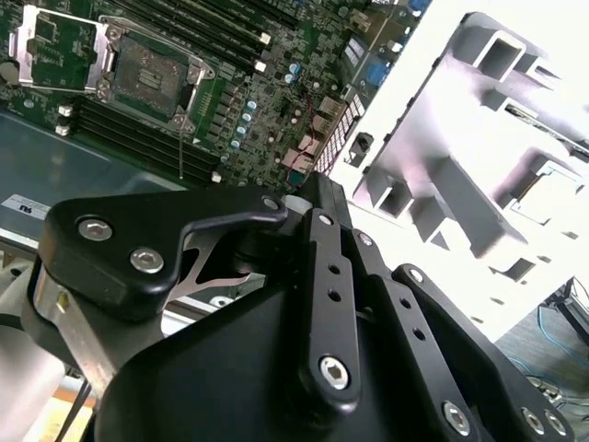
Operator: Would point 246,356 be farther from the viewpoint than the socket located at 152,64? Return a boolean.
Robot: false
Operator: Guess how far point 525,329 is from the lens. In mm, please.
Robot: about 1673 millimetres
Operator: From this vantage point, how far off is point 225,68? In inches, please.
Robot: about 12.5 inches
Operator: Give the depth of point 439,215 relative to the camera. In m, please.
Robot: about 0.372 metres
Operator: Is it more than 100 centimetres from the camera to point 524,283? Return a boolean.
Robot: false
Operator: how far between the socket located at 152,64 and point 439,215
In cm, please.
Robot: about 30.7 centimetres
